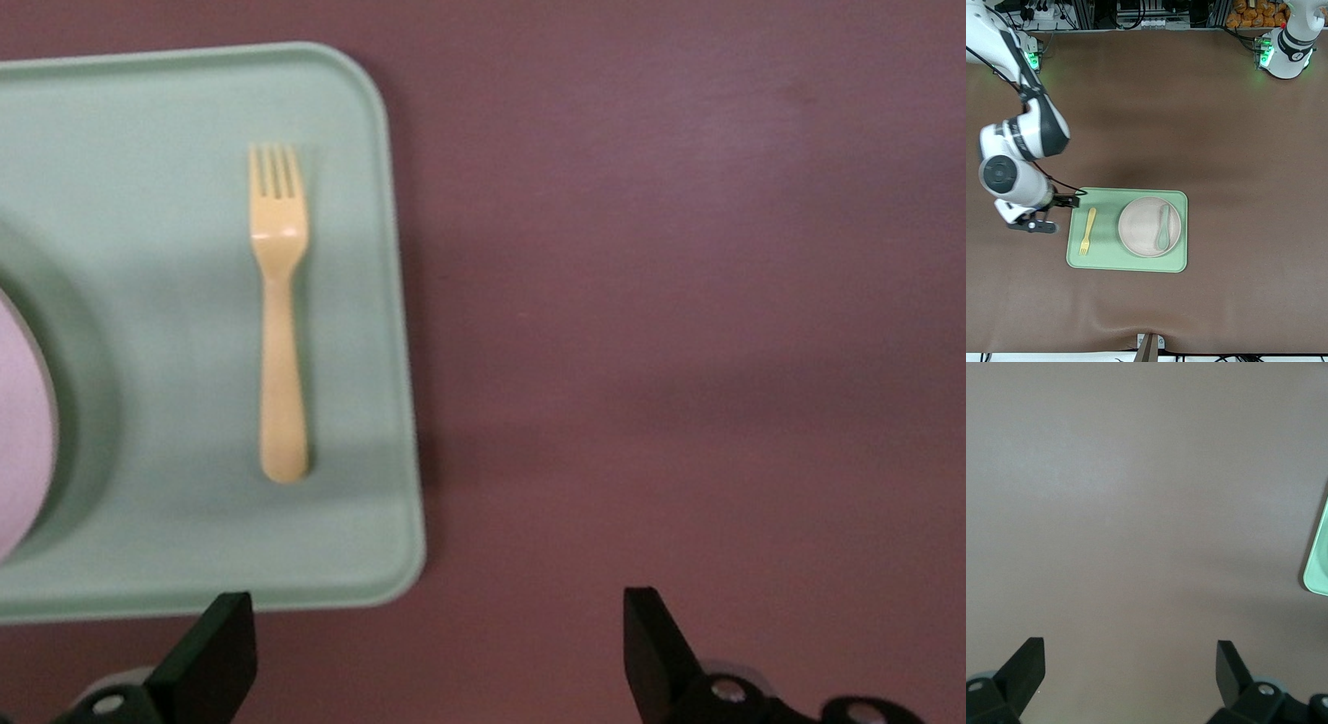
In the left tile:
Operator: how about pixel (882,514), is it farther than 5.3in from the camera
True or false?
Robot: True
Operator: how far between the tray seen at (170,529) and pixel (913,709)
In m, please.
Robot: 0.411m
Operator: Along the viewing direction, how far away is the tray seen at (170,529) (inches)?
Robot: 12.5in
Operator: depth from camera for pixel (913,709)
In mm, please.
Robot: 341mm
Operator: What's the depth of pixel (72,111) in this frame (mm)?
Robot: 269mm
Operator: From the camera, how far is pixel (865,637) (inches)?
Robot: 13.0in
